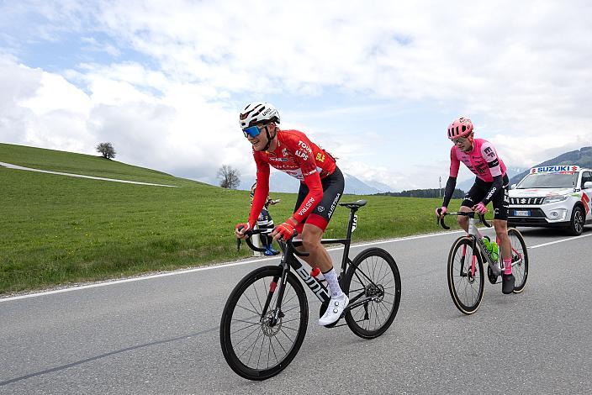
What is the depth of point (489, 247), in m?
5.797
